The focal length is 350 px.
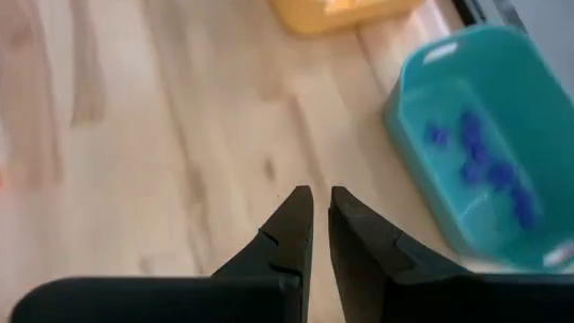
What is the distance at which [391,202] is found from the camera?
33.1cm

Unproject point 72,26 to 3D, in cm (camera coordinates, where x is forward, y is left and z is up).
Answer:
(33.3, 20.9, 13.2)

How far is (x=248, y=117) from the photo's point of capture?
334 mm

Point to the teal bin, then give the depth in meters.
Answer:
(510, 139), 0.355 meters

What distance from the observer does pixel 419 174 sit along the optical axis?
0.316m

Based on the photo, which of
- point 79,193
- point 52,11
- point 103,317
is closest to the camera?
point 103,317

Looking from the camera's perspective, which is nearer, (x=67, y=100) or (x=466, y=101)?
(x=67, y=100)

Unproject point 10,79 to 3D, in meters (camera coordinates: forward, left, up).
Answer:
(0.311, 0.249, 0.074)

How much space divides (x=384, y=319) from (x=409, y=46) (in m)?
0.377

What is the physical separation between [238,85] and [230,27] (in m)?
0.068

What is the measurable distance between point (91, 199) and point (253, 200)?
136 mm

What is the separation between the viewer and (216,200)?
309mm

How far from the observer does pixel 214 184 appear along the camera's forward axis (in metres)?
0.312

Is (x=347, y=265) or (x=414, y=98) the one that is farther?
(x=414, y=98)

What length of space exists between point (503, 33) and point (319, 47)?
176 millimetres

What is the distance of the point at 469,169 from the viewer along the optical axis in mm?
346

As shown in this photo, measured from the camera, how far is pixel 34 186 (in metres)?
0.291

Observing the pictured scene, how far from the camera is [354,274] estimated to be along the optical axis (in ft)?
0.263
